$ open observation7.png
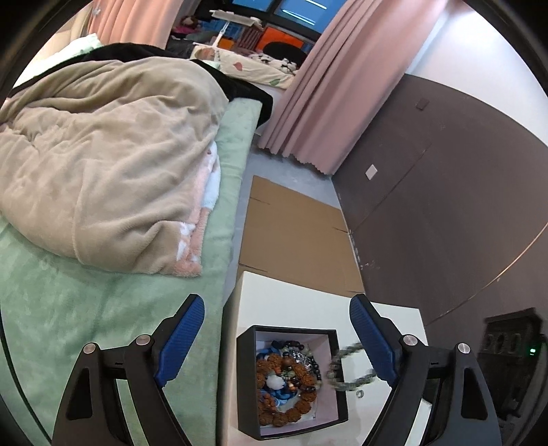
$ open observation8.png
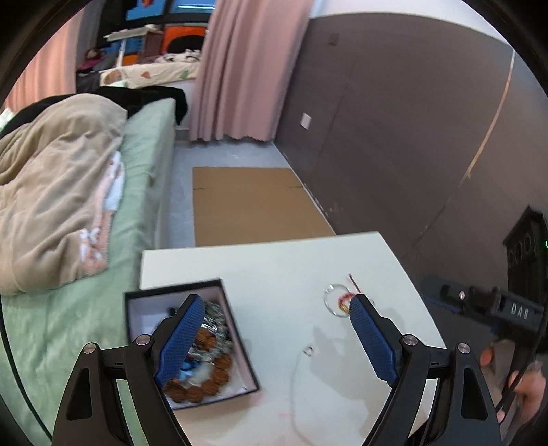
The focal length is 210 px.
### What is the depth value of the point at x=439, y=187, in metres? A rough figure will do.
roughly 0.53 m

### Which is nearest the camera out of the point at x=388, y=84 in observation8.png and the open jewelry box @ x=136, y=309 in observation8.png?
the open jewelry box @ x=136, y=309 in observation8.png

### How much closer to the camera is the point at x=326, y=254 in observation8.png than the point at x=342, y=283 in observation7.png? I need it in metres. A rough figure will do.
0.69 m

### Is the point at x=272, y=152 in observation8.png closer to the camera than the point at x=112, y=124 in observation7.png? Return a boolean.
false

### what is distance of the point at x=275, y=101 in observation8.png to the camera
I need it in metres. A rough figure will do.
roughly 1.33 m

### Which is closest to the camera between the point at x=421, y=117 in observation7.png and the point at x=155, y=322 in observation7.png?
the point at x=155, y=322 in observation7.png

